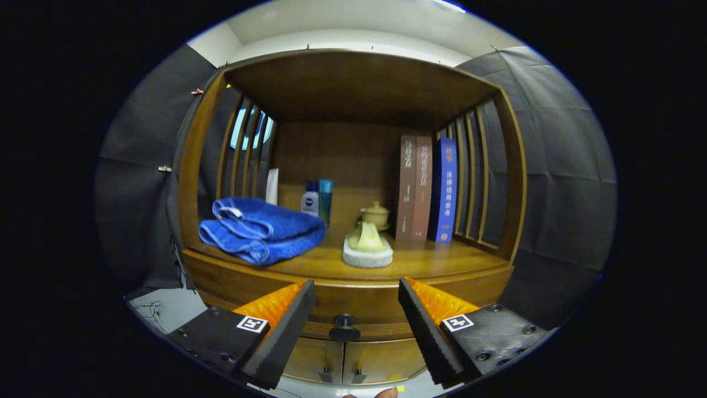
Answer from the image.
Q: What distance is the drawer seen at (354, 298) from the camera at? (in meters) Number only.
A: 0.190
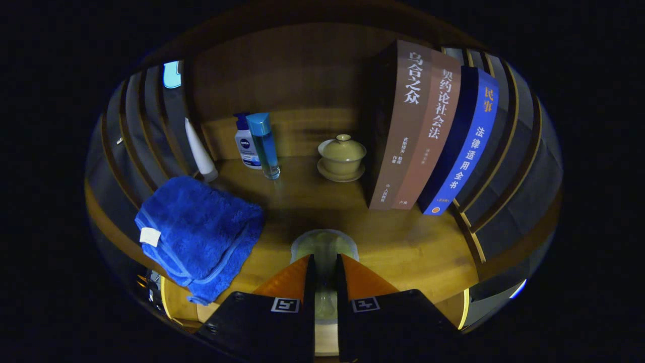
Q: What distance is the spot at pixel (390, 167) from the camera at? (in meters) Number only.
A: 0.190
